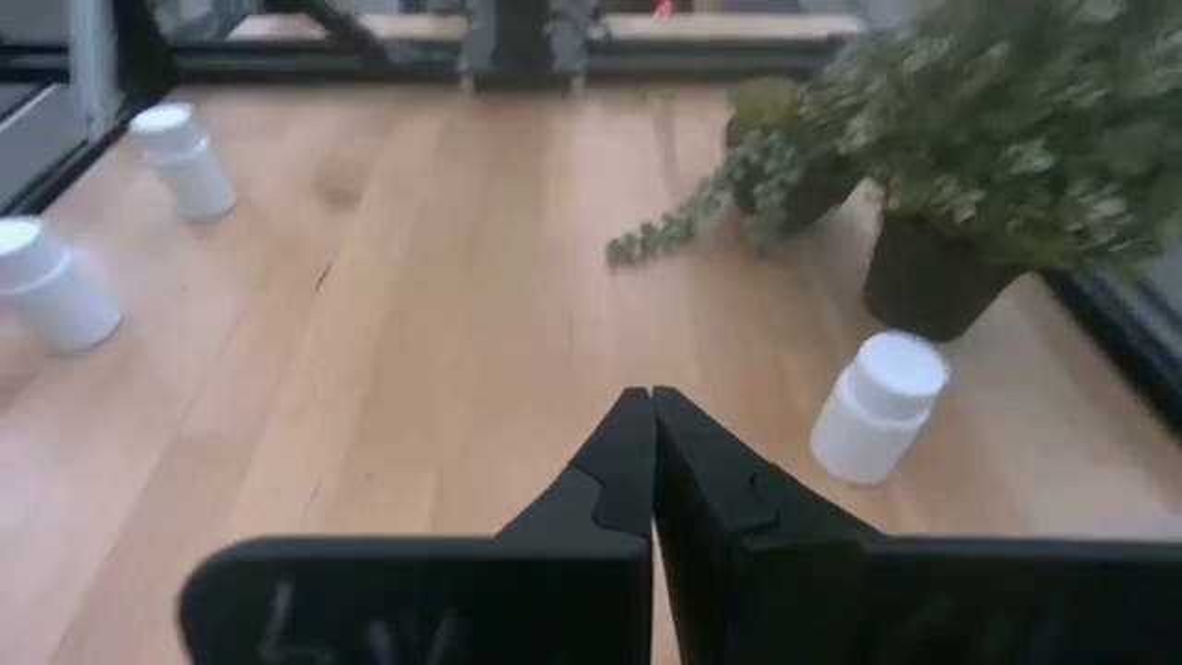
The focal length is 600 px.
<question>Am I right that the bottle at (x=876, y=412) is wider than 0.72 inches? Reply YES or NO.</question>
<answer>YES</answer>
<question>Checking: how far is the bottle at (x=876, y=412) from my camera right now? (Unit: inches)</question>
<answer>About 10.2 inches</answer>
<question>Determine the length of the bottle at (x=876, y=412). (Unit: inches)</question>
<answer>About 3.1 inches</answer>
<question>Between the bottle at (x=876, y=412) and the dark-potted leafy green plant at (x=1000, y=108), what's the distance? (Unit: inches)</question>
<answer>About 5.1 inches</answer>
